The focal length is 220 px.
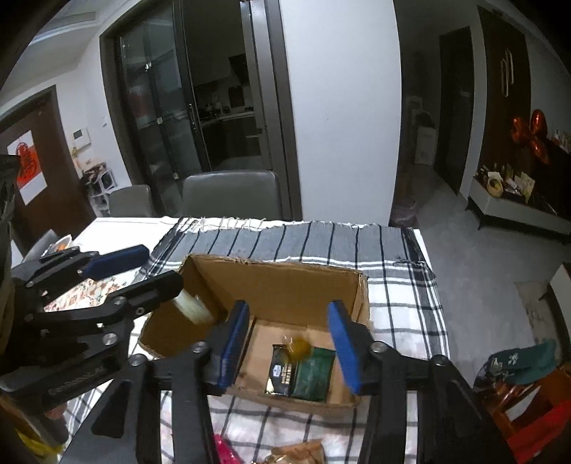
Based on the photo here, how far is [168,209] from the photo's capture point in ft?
6.236

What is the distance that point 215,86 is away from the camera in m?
2.817

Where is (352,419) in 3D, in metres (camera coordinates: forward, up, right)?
(0.221, -0.235, 0.086)

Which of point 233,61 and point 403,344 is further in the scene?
point 233,61

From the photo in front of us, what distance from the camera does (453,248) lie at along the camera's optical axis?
4.605 feet

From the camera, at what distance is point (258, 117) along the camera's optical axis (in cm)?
133.4

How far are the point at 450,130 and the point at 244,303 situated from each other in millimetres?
3133

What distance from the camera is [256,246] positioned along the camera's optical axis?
1.714 ft

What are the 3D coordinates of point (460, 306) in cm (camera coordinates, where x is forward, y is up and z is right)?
(103.1, -38.0, 107.4)

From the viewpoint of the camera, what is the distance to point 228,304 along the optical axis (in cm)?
34.6

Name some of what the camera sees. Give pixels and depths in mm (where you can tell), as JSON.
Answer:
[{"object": "open cardboard box", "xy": [271, 281], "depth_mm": 276}, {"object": "brown pack", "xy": [299, 451]}, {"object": "orange wrapped sweet", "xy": [298, 348]}, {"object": "checked cloth", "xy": [392, 285], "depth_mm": 389}]

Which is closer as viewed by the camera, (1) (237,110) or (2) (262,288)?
(2) (262,288)

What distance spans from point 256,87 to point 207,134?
1.971m

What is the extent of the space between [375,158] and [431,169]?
7.364ft

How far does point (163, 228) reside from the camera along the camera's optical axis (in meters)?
0.644

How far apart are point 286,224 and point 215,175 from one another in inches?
11.82

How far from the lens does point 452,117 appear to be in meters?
1.813

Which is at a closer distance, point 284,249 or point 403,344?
point 403,344
